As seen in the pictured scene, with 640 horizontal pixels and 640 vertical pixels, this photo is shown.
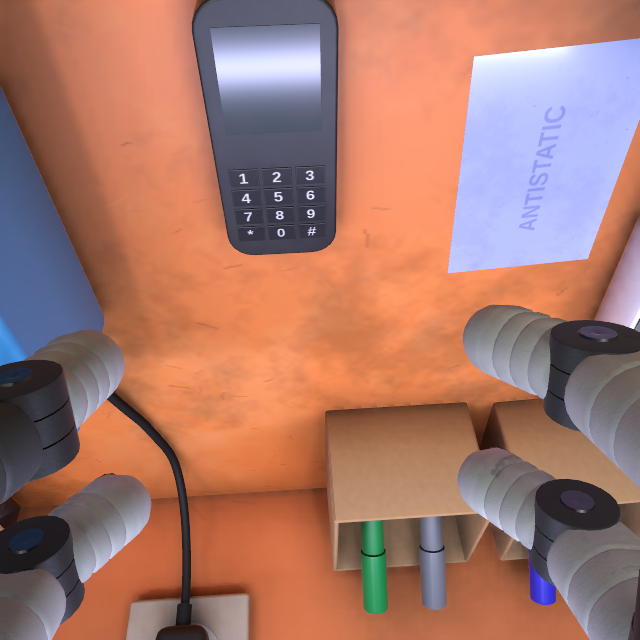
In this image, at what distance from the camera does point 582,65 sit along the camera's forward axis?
213 millimetres

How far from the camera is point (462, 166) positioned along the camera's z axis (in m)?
0.243

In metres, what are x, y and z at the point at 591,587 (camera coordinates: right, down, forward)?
(0.048, 0.047, 0.102)

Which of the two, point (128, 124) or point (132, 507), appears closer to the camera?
point (132, 507)

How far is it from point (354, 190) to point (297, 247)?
0.035 meters

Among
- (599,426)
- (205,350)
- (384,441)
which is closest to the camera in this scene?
(599,426)

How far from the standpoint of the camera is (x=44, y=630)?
4.08 inches

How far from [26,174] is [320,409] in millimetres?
230

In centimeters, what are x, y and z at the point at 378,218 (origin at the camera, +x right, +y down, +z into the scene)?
(2.6, -4.6, 26.2)

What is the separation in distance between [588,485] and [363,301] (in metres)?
0.189

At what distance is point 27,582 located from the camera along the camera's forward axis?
106 mm

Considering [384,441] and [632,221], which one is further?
[384,441]

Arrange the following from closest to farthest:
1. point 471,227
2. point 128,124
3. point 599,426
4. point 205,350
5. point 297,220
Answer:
point 599,426 → point 128,124 → point 297,220 → point 471,227 → point 205,350

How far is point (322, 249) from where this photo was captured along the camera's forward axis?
27.4 cm

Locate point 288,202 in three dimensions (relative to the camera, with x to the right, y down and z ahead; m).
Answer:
(-0.013, -0.048, 0.236)

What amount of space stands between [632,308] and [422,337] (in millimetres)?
106

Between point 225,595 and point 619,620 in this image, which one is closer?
point 619,620

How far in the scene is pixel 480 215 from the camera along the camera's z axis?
0.867 ft

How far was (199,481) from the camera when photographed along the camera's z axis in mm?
451

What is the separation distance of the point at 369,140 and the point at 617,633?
18.6cm

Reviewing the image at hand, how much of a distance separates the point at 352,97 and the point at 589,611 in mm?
181

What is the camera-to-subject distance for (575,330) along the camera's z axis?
108 millimetres

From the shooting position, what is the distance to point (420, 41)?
0.203 metres
